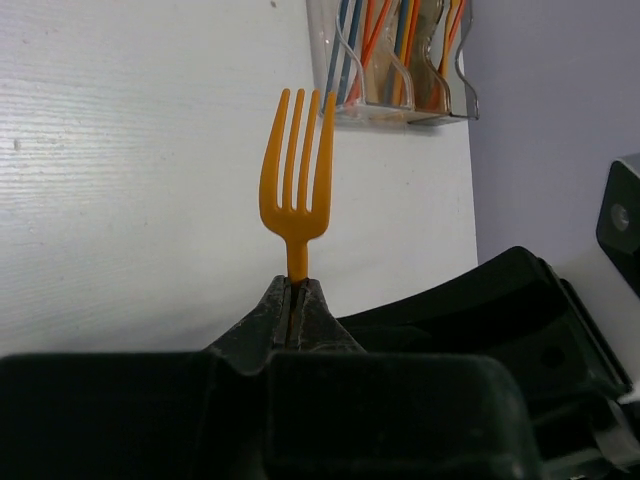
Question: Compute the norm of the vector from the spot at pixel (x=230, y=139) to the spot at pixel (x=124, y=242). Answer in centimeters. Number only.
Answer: 12.3

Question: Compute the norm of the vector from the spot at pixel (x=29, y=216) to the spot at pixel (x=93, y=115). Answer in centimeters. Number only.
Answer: 7.8

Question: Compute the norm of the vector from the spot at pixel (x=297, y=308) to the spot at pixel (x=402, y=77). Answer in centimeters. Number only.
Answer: 39.6

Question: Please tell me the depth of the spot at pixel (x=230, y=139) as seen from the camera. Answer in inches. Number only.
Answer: 13.2

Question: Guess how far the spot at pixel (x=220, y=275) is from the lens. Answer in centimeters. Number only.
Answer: 33.1

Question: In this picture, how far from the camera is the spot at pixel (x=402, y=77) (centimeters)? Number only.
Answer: 43.4

